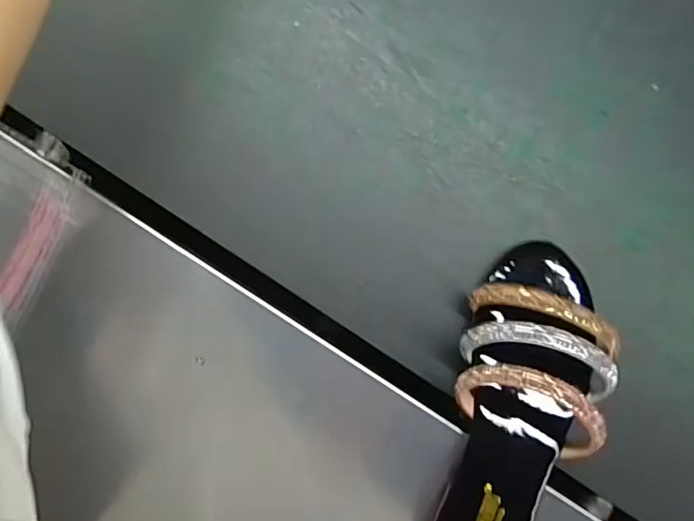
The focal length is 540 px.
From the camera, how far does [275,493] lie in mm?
463

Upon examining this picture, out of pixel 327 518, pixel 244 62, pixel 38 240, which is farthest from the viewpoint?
pixel 327 518

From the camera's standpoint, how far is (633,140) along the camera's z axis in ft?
1.33

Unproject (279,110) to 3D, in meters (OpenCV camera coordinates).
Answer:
(-0.047, -0.104, 0.401)

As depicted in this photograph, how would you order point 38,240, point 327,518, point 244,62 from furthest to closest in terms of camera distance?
point 327,518
point 244,62
point 38,240

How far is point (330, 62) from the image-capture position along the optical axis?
15.73 inches

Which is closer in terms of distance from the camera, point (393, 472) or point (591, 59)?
point (591, 59)

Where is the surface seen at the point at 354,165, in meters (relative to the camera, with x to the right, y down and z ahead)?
(0.006, -0.067, 0.403)

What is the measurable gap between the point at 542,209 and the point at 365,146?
137 mm

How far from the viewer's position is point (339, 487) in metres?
0.48

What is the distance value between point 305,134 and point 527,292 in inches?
7.54

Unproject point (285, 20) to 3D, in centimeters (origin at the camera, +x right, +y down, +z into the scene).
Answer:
(-4.2, -16.4, 39.9)

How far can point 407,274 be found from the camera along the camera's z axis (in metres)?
0.40

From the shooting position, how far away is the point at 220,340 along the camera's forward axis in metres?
0.47

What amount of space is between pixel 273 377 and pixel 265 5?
299 millimetres

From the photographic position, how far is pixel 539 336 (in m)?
0.33

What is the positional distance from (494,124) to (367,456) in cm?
30.6

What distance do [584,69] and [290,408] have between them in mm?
364

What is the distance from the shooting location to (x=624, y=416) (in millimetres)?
435

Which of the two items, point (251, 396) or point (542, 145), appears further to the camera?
point (251, 396)

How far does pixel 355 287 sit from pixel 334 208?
0.06 meters

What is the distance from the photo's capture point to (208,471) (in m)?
0.45

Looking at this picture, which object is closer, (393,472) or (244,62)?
(244,62)
